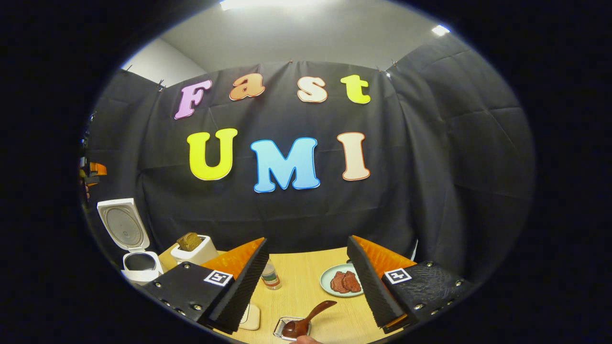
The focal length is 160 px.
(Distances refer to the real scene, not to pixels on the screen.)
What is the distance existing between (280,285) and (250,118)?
90.1 cm

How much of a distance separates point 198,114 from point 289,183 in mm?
748

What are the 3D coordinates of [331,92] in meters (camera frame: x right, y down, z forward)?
(0.144, -0.557, 0.793)

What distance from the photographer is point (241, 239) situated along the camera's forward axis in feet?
2.42

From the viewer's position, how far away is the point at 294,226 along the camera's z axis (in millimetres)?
754

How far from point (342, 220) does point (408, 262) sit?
2.390 ft

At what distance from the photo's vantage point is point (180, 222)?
26.29 inches

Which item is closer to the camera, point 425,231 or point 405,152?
point 425,231

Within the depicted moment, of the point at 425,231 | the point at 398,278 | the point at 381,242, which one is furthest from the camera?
the point at 381,242

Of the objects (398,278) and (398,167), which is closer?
(398,278)

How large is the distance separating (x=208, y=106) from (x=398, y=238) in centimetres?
149.0

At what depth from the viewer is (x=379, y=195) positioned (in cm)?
78.6

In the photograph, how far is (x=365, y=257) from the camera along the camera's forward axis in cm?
9.5

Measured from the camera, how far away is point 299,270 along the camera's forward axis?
1.684 feet

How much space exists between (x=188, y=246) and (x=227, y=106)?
84.5 centimetres

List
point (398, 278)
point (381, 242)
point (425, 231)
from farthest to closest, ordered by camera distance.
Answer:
point (381, 242) > point (425, 231) > point (398, 278)

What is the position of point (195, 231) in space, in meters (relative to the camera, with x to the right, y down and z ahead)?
(-0.686, 0.397, 0.699)

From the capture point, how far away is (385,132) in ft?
2.65

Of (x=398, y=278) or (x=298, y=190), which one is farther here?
(x=298, y=190)

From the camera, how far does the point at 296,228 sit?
754 mm

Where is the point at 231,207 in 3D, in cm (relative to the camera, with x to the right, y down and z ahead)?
(-40.8, 19.5, 73.5)

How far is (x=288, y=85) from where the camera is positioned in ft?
2.54

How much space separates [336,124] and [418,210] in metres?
0.72
